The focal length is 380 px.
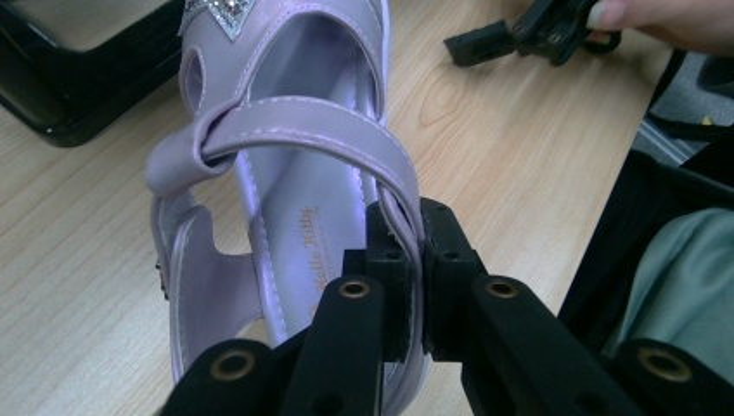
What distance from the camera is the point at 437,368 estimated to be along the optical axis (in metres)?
0.20

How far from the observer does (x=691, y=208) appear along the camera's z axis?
1.042 feet

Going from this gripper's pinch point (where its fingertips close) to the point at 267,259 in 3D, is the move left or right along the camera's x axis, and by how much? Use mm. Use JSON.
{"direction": "left", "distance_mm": 46}

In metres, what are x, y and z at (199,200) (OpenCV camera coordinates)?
(-0.086, -0.004, 0.193)

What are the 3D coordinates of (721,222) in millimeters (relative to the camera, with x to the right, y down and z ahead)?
(261, 11, 275)

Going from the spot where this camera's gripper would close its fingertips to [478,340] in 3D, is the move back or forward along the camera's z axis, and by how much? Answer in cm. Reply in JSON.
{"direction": "back", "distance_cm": 3.8}

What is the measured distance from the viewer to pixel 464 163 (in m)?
0.24

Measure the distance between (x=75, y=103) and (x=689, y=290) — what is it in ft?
1.26

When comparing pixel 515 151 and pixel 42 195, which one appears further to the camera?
pixel 515 151

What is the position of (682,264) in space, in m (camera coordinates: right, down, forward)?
(0.224, 0.040, 0.265)

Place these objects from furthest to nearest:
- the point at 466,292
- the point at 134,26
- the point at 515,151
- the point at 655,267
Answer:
the point at 655,267
the point at 515,151
the point at 134,26
the point at 466,292

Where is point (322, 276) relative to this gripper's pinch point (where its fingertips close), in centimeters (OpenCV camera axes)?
(-2.6, 1.7, 2.3)

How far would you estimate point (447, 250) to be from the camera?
84mm

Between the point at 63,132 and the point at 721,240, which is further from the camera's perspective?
the point at 721,240

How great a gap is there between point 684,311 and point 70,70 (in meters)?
0.39

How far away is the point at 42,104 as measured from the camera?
0.16 metres

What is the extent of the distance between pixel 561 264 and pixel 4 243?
29.3 cm

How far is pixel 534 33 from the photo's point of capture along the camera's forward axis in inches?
8.61

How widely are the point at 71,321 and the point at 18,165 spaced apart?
0.260 ft

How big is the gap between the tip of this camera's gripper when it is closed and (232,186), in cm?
11.9

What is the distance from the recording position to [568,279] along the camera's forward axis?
23.2 centimetres

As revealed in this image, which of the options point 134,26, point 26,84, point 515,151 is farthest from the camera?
point 515,151

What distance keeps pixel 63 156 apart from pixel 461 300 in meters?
0.20

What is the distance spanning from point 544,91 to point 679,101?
124.2cm

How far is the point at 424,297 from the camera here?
89mm

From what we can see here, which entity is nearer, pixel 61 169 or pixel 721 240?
pixel 61 169

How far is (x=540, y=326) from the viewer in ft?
0.21
